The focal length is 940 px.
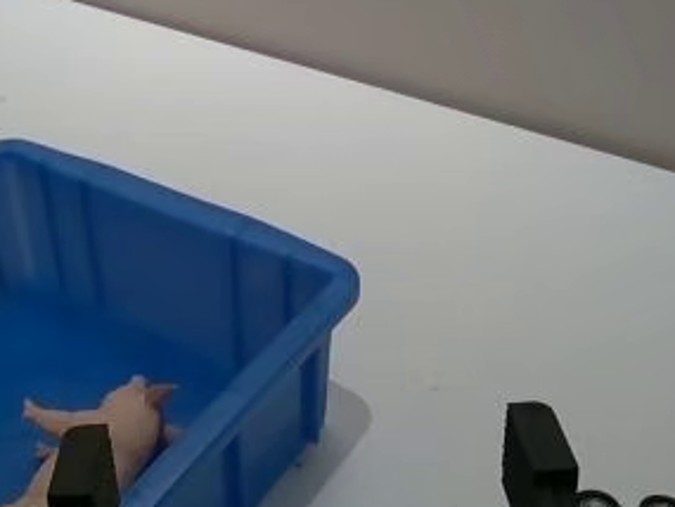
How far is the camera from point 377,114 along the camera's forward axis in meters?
0.563

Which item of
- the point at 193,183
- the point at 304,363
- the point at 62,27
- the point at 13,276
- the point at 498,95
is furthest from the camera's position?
the point at 62,27

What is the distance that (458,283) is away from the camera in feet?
1.444

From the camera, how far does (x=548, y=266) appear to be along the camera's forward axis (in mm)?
452

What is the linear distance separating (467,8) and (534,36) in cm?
4.2

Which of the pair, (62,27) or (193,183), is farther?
(62,27)

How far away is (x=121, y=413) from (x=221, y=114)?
0.267m

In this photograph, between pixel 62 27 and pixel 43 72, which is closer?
pixel 43 72

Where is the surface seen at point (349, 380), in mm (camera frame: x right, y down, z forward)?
(4, 52, 389)

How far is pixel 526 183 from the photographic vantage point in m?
0.508

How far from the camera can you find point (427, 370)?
394mm

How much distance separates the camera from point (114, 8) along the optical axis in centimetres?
67.6

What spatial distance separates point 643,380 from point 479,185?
15.2 centimetres

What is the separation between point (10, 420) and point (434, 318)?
0.184 metres

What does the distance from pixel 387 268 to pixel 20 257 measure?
16.9 centimetres

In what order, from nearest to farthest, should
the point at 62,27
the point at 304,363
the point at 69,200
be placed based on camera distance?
the point at 304,363
the point at 69,200
the point at 62,27

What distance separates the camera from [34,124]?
0.543m

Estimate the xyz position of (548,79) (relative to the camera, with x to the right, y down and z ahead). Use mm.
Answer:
(121, -101, 540)

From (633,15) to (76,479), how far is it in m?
0.425

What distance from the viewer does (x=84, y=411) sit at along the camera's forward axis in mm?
334

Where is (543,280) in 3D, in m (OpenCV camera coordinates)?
(0.096, 0.012, 0.443)

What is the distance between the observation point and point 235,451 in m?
0.293

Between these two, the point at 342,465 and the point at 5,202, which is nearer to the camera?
the point at 342,465
